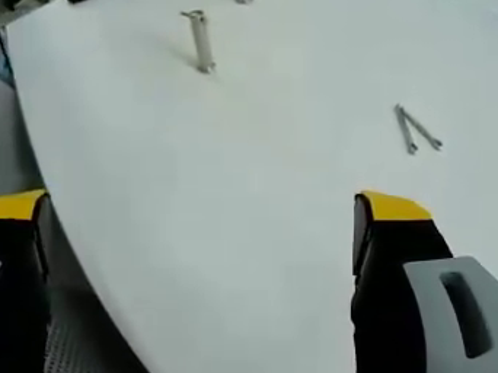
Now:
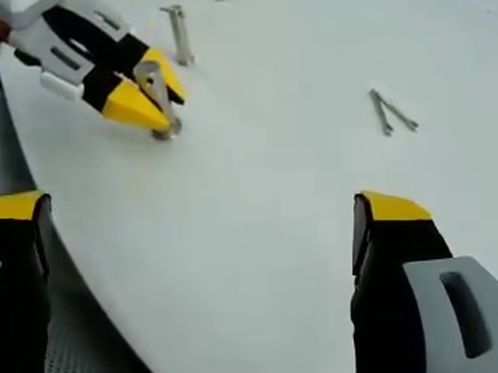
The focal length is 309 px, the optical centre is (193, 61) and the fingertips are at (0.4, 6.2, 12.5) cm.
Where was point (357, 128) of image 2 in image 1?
[379, 144]
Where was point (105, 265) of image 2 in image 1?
[107, 262]
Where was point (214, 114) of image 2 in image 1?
[234, 121]
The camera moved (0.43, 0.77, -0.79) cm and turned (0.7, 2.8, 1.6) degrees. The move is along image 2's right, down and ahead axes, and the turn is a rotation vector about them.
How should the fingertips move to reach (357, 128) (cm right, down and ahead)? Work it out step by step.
Match in image 1: (379, 144)
Lens distortion: too large to triangulate
Estimated depth: about 21.3 cm
Right of the camera: about 12.8 cm
Down from the camera: about 5.2 cm
Offset = (right, down, depth) - fingertips = (12.8, 5.2, 21.3) - (0.4, 6.2, 12.5) = (12.4, -1.0, 8.8) cm
Would the fingertips close on that exact spot? no
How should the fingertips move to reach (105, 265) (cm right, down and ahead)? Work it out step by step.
Match in image 1: (107, 262)
Lens distortion: too large to triangulate
Estimated depth: about 15.6 cm
Right of the camera: about -5.5 cm
Down from the camera: about 12.7 cm
Offset = (right, down, depth) - fingertips = (-5.5, 12.7, 15.6) - (0.4, 6.2, 12.5) = (-5.9, 6.5, 3.1) cm
Would the fingertips close on that exact spot? no
